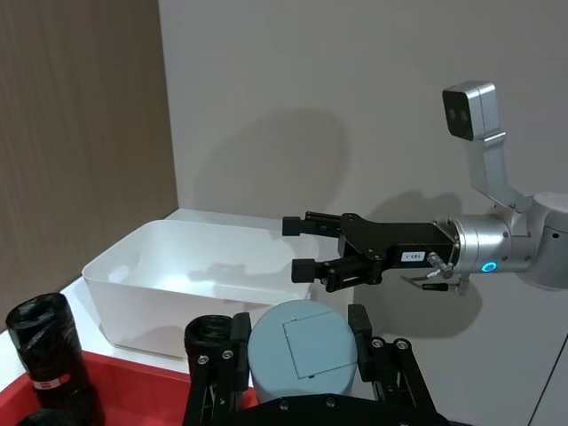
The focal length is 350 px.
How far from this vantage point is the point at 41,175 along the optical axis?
1.780ft

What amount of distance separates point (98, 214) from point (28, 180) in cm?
16.3

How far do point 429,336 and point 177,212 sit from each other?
74.3 centimetres

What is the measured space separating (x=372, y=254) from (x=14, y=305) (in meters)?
0.545

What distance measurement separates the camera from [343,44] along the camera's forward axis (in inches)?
28.14

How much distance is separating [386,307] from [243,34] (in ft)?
2.459

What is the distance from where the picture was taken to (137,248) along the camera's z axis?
562 millimetres

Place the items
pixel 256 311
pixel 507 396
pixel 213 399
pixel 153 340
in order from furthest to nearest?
1. pixel 507 396
2. pixel 153 340
3. pixel 256 311
4. pixel 213 399

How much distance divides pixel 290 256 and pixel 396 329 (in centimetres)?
51.0

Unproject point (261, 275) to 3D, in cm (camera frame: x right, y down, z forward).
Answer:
(-4.3, 11.7, 61.1)

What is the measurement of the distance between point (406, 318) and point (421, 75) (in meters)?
0.598

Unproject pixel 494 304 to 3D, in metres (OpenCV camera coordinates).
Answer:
(0.510, 0.235, 0.847)

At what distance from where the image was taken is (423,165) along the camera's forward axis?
76.5 cm

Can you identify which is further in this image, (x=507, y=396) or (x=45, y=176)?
(x=507, y=396)

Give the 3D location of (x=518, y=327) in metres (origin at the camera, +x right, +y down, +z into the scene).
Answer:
(0.574, 0.294, 0.853)

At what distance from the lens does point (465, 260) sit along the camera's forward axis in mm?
304

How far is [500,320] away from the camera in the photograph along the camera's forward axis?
2.813ft

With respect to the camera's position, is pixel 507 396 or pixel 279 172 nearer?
pixel 279 172

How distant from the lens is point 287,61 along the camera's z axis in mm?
750

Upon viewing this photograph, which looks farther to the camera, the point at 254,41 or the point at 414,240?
the point at 254,41

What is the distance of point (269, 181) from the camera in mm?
862

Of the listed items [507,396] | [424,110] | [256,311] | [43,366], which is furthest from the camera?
[507,396]

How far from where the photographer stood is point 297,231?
1.135 ft
